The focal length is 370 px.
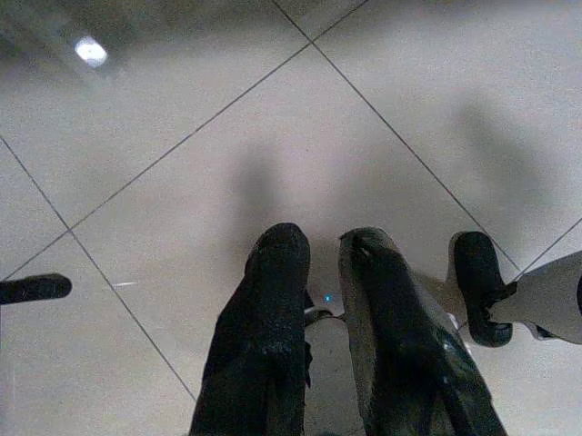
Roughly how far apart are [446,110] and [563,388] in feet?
1.65

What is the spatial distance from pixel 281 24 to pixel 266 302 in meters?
0.73

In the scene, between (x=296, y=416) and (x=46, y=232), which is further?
(x=46, y=232)

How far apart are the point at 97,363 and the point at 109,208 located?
0.27 metres

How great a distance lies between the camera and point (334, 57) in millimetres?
680

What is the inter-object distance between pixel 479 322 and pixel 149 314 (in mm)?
543

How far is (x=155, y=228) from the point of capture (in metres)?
0.65

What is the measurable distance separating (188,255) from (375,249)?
605 mm

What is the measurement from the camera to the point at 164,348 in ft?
2.06

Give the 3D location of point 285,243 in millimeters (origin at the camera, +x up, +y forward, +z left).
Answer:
(-6, 84, 2)

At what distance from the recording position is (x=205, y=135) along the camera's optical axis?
2.201 feet

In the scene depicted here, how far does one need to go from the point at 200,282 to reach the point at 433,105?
0.52 m

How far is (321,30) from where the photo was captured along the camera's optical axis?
2.252ft

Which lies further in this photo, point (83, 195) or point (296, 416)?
point (83, 195)

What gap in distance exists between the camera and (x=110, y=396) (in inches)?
24.58

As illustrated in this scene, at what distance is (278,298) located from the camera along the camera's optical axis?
0.224 ft

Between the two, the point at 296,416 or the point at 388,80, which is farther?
the point at 388,80

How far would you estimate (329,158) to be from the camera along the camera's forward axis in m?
0.66

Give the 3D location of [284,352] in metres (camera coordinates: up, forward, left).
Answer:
(-0.023, 0.062, 0.002)

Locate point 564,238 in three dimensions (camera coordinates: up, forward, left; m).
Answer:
(-0.039, 0.630, -0.464)

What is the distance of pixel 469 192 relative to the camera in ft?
2.11
